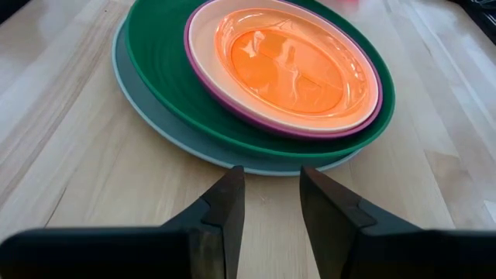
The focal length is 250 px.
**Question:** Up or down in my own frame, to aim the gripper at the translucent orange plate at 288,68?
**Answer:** up

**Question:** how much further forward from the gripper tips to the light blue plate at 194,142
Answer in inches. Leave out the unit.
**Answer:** 2.5

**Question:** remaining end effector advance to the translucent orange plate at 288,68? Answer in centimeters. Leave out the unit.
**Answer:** 15.1

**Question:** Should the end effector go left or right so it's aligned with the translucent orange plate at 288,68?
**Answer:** right

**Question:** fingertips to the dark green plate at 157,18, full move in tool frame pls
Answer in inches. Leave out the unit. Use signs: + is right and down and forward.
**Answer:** [-3.6, -3.1, 6.1]

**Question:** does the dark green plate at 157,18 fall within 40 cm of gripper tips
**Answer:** Yes

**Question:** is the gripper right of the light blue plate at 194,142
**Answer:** Yes

